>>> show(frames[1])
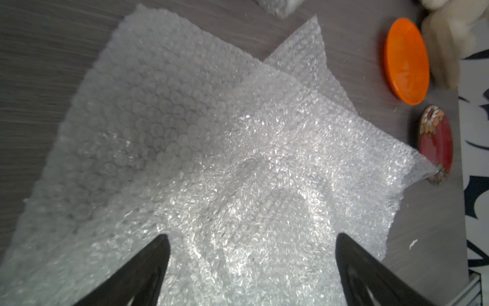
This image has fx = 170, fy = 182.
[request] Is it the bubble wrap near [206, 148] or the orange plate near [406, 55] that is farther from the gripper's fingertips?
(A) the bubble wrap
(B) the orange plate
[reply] B
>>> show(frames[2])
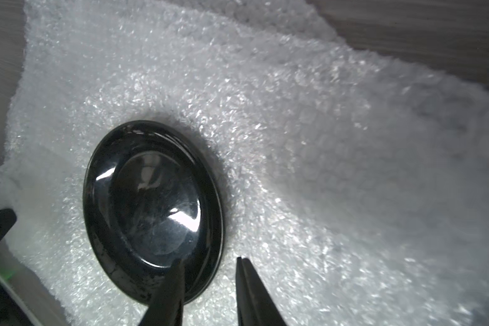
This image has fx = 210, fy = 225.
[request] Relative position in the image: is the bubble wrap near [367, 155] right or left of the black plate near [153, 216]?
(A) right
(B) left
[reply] A
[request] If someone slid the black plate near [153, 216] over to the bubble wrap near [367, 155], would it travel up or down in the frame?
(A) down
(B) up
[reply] B
